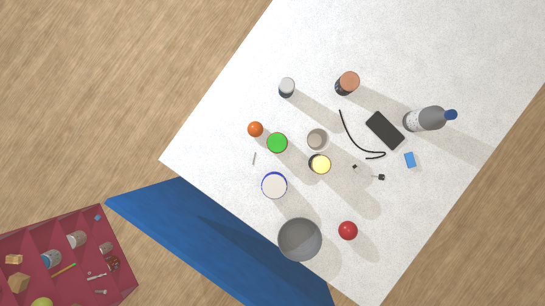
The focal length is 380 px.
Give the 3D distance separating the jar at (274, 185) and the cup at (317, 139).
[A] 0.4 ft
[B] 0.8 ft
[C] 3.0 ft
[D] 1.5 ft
[B]
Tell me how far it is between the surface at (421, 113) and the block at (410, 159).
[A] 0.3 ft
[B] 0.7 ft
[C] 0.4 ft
[B]
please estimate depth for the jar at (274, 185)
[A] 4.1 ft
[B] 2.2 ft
[A]
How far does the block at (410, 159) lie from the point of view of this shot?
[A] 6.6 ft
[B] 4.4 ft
[B]
